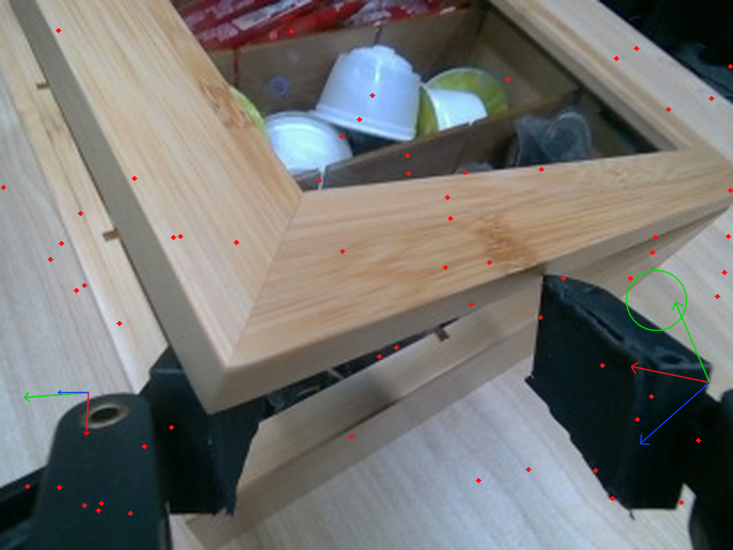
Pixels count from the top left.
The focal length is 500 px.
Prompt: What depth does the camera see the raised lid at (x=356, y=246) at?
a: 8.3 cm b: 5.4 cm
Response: a

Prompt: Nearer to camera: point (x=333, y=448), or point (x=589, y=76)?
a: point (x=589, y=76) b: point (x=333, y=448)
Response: b

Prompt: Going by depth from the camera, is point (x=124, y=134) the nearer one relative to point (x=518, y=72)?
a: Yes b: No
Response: a

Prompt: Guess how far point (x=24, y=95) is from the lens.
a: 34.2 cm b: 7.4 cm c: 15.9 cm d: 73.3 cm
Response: c

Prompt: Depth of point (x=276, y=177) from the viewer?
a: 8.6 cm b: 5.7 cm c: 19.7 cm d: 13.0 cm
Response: a

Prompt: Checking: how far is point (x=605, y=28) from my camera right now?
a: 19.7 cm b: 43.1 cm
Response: b

